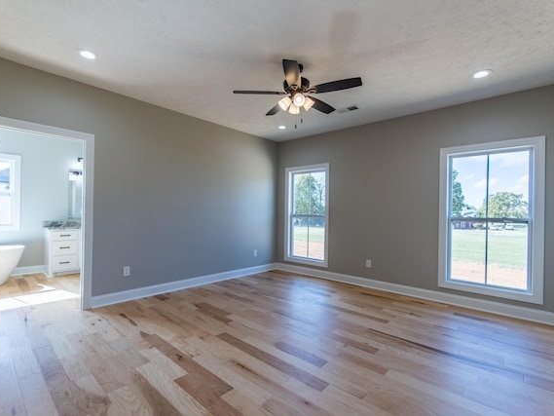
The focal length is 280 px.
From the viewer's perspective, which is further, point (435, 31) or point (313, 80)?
point (313, 80)

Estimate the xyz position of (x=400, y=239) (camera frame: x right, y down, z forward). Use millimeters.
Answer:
(1904, 481, 4458)

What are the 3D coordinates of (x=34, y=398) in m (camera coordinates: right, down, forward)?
(-1.62, 1.27, 1.82)

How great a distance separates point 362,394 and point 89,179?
3.62 m

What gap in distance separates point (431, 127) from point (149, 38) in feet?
12.5

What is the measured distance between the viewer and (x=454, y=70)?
9.95 feet

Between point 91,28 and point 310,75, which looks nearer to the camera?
point 91,28

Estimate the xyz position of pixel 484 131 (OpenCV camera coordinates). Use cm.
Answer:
(268, -100, 379)

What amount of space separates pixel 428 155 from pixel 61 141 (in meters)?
6.56

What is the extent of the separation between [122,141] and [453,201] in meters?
4.63

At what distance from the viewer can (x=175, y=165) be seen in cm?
428

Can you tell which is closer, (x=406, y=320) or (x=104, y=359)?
(x=104, y=359)

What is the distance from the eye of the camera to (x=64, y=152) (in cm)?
541

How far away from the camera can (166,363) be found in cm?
228

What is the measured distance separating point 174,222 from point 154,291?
1039 millimetres

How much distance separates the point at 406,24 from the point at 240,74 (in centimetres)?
162

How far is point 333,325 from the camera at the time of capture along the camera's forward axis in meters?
3.13

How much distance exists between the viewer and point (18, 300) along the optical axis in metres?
3.56

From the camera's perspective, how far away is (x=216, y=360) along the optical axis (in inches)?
92.5

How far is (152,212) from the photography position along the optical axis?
401 centimetres

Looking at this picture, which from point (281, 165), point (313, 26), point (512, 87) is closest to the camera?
point (313, 26)

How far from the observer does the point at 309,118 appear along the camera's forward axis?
4536 mm

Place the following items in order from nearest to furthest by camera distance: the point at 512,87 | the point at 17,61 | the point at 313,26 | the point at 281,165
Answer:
the point at 313,26, the point at 17,61, the point at 512,87, the point at 281,165
